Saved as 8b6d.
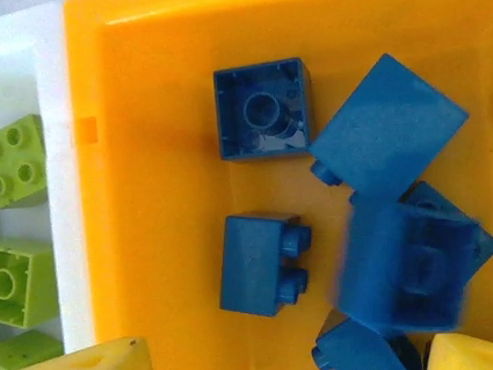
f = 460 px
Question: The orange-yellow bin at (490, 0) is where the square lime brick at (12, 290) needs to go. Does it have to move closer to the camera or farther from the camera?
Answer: closer

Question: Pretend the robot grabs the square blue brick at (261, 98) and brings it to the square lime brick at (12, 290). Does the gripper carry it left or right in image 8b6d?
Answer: left

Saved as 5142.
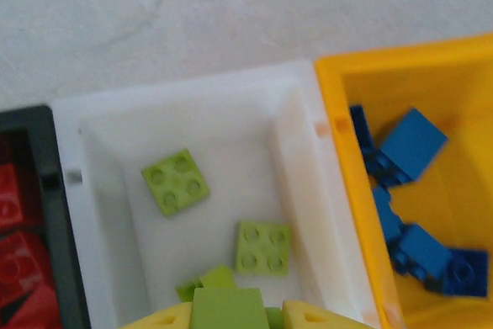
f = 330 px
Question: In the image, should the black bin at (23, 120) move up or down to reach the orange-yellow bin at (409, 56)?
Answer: up

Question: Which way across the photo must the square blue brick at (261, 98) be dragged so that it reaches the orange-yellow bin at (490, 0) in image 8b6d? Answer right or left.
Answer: right

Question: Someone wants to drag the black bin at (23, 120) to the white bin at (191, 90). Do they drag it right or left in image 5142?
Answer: right

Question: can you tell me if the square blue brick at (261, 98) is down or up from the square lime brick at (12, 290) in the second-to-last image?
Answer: up

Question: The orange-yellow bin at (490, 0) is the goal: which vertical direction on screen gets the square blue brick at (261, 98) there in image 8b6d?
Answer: up

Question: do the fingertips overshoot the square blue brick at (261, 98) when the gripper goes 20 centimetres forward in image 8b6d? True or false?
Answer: true

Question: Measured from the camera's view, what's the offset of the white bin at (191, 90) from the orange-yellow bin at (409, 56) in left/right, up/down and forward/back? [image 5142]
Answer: left: 10.7 centimetres; down: 2.2 centimetres; back: 1.5 centimetres

